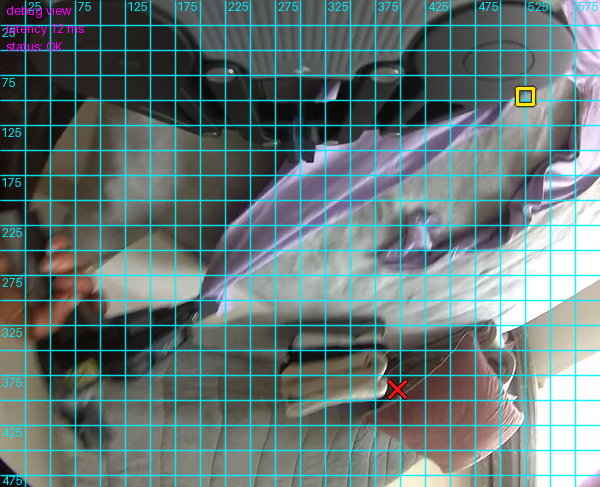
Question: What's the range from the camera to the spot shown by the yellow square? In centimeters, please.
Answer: 15.3 cm

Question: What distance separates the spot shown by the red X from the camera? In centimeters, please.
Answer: 87.3 cm

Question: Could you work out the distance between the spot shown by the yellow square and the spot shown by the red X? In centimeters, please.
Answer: 103.6 cm

